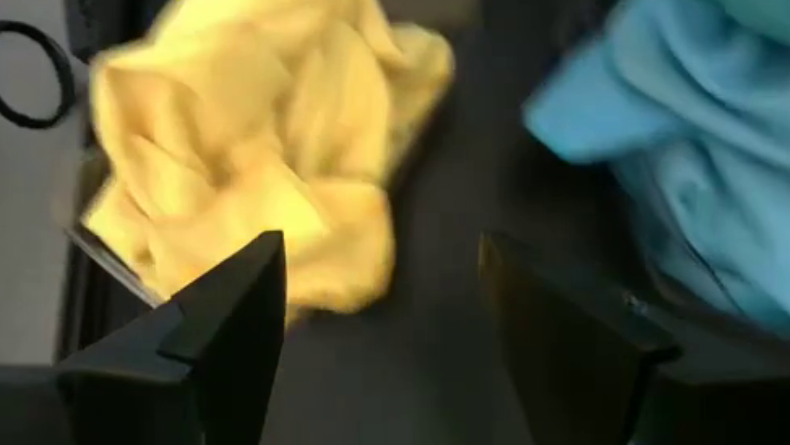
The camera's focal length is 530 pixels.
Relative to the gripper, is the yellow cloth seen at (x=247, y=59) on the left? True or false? true
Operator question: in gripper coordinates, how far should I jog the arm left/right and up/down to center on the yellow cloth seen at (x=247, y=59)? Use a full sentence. Aligning the claw with the yellow cloth seen at (x=247, y=59) in gripper coordinates takes 5.5 cm to the left and 2.1 cm up.
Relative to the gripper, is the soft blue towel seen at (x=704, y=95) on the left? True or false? false
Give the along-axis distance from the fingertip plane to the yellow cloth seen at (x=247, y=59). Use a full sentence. Moving straight along its axis, the tool tip reaches the level of the yellow cloth seen at (x=247, y=59) after 15.7 cm.
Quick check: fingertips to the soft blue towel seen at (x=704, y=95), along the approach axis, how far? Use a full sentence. Looking down the gripper's axis, the fingertips are behind the soft blue towel seen at (x=704, y=95) by 15.5 cm.
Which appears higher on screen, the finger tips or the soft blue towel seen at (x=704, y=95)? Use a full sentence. In the image, the soft blue towel seen at (x=704, y=95) appears higher than the finger tips.
